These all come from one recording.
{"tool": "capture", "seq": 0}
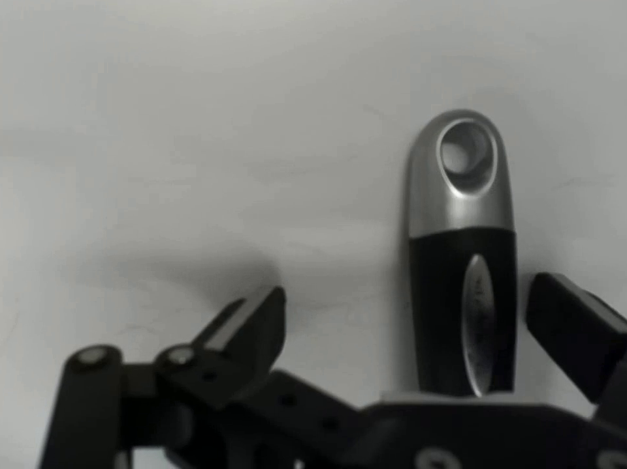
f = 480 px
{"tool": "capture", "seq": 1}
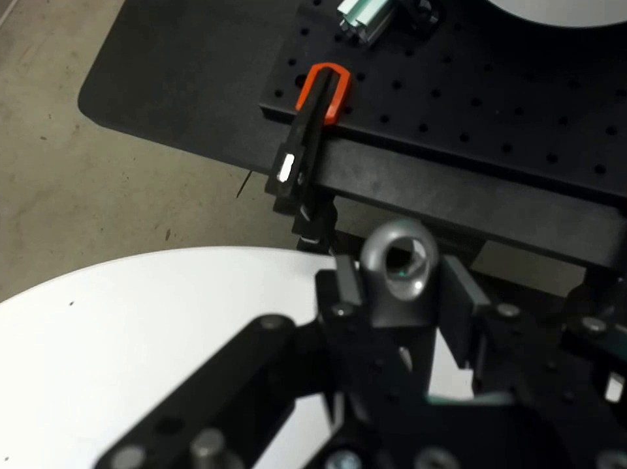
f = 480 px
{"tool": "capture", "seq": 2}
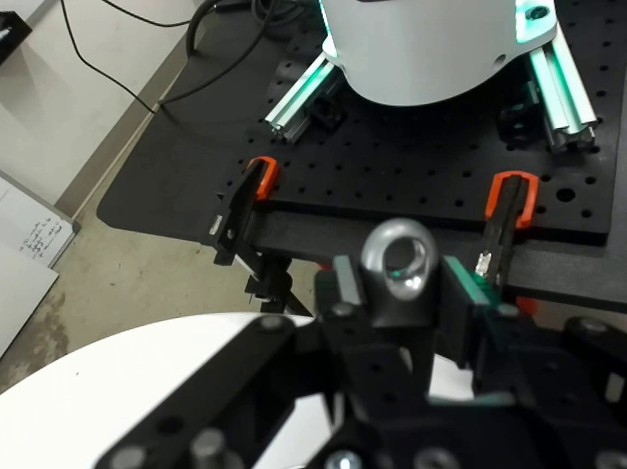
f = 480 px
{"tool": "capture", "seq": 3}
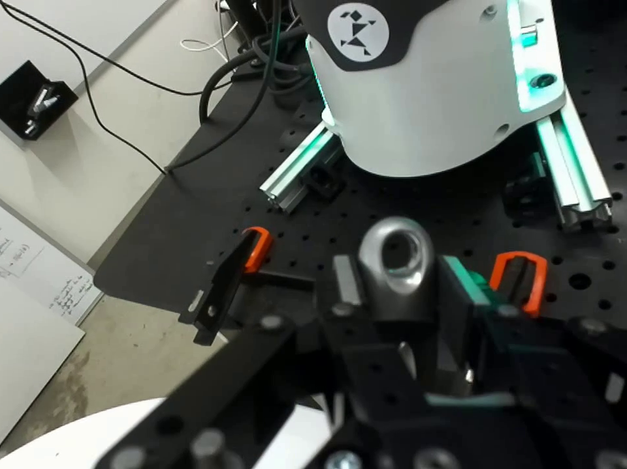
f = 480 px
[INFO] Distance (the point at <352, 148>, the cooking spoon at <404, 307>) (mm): 226
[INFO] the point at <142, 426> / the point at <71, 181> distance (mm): 1674
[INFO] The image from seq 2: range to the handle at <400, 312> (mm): 158
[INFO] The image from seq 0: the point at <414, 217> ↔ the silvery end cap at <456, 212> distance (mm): 12
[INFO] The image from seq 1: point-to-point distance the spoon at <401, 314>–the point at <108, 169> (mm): 1258
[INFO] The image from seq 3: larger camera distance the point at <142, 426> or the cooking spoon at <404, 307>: cooking spoon at <404, 307>
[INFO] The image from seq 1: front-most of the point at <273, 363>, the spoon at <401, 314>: point at <273, 363>
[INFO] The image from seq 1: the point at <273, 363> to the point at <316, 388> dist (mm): 21
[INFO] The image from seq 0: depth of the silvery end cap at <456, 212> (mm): 130
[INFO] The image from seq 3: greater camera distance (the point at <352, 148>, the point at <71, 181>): point at <71, 181>
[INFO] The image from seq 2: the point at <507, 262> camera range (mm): 306
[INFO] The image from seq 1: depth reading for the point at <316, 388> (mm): 122
